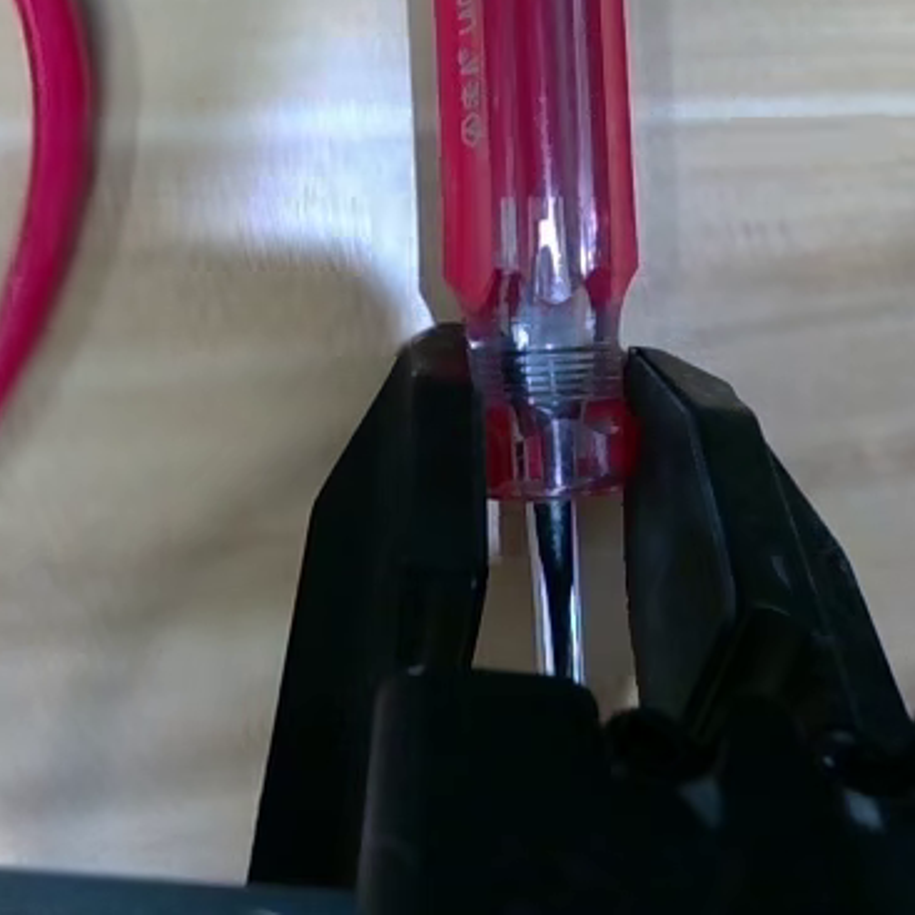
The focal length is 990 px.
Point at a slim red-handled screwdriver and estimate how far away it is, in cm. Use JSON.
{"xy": [527, 46], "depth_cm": 10.6}
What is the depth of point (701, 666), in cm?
8.3
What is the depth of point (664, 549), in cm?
10.0
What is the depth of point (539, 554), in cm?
11.5
